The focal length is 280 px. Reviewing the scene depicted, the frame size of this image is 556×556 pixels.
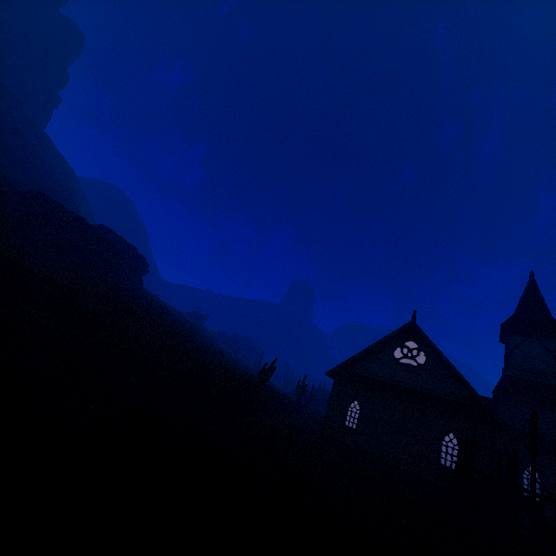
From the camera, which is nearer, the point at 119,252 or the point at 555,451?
the point at 555,451

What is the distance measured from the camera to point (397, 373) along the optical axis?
19.8 meters

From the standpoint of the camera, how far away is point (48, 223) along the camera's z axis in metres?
27.6

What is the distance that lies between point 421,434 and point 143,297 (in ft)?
108

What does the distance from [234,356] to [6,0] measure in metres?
79.4

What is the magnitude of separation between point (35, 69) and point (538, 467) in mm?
89199

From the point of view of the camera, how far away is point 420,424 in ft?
58.0

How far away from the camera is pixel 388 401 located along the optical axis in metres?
19.2

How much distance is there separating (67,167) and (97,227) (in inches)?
1045

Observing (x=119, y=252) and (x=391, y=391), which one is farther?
(x=119, y=252)

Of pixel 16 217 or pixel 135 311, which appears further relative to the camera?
pixel 16 217

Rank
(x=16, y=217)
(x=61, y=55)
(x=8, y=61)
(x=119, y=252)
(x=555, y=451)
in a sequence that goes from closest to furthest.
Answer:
(x=555, y=451)
(x=16, y=217)
(x=119, y=252)
(x=8, y=61)
(x=61, y=55)

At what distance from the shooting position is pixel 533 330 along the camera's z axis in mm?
21906

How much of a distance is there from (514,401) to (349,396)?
38.9 ft

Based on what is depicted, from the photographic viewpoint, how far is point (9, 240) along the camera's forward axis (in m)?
20.6

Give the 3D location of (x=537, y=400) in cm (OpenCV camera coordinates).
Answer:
(1823, 864, 1955)

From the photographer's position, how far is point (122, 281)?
3412cm

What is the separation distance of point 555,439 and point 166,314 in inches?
1576

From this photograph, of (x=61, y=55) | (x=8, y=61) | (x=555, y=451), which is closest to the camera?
(x=555, y=451)

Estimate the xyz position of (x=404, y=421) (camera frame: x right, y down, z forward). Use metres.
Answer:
(8.26, 9.40, 18.17)

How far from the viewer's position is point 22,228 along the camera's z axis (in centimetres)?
2289

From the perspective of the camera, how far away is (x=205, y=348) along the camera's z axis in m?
31.2

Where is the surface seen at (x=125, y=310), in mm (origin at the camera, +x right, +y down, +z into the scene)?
(-11680, 2496, 21297)
